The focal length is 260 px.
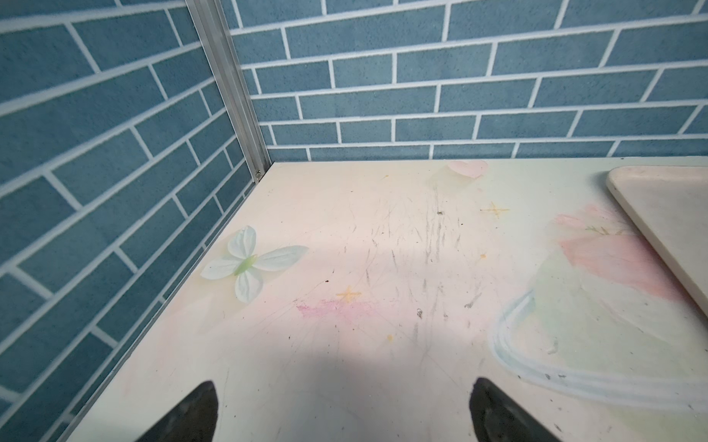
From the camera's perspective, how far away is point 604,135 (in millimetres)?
389

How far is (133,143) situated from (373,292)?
30.2 cm

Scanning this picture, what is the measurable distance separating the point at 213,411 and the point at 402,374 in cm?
14.1

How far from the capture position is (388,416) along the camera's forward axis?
167 mm

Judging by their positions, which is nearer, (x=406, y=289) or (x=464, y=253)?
(x=406, y=289)

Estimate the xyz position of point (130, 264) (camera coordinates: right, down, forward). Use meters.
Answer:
(-0.250, 0.045, 0.274)

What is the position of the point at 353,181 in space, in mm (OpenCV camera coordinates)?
(-3, -52, 389)

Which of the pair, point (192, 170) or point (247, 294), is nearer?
point (247, 294)

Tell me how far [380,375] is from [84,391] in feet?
0.95

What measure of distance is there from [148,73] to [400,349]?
0.39 metres

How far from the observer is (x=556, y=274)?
0.24m

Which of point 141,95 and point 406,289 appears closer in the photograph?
point 406,289

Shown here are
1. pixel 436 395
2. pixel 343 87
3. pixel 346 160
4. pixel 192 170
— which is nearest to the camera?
pixel 436 395

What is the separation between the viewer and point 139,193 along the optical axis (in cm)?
28.6

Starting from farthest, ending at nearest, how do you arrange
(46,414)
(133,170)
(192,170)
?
(192,170) → (133,170) → (46,414)

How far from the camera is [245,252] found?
30.1 centimetres

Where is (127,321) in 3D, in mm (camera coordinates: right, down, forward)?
(-254, 105, 270)

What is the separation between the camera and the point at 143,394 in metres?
0.19

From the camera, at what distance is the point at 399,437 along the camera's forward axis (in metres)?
0.16

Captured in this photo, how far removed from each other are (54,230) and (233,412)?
8.52 inches

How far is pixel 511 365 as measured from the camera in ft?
0.61

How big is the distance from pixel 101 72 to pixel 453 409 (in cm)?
41.2

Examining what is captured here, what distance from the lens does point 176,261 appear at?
33.1 cm
